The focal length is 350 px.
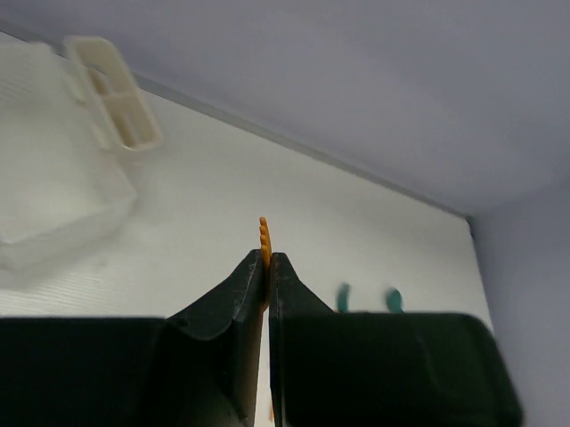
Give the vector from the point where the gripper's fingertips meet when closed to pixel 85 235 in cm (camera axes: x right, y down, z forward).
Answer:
(-22.2, 0.2, 25.2)

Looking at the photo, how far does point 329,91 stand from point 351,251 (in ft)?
0.934

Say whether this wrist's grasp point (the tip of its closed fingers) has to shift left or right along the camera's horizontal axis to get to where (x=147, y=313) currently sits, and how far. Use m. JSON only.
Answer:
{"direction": "left", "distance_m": 0.158}

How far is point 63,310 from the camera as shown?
0.377 metres

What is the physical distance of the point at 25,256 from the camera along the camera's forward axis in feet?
1.174

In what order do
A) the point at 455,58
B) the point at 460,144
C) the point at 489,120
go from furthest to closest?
the point at 460,144, the point at 489,120, the point at 455,58

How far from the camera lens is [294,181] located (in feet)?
2.093

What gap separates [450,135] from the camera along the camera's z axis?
67.8cm

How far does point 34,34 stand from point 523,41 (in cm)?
69.6

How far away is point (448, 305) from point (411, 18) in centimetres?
55.6

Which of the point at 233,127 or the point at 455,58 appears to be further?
the point at 233,127

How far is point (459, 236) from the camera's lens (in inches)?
33.99

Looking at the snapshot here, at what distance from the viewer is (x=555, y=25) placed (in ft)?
1.548

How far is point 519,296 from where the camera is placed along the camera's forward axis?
77.8 centimetres

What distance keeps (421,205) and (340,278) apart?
0.348 metres

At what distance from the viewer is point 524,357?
0.743 metres

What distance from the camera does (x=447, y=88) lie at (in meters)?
0.572

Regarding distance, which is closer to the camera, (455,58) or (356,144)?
(455,58)

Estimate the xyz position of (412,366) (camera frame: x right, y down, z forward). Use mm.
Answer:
(11, 13, 30)

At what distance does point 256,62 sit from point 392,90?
0.229 m

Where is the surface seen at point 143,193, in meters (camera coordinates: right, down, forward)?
(-0.190, -0.035, 0.479)

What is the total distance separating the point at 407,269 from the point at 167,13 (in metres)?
0.608

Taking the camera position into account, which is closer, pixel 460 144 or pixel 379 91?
pixel 379 91

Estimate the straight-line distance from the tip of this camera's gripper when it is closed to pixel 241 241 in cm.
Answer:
38.5

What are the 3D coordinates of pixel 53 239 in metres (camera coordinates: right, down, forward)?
(-0.238, 0.022, 0.359)

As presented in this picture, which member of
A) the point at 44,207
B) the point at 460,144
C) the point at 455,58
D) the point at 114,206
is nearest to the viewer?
the point at 114,206

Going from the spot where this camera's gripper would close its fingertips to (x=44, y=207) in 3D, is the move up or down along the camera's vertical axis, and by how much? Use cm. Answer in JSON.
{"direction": "up", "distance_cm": 3.0}
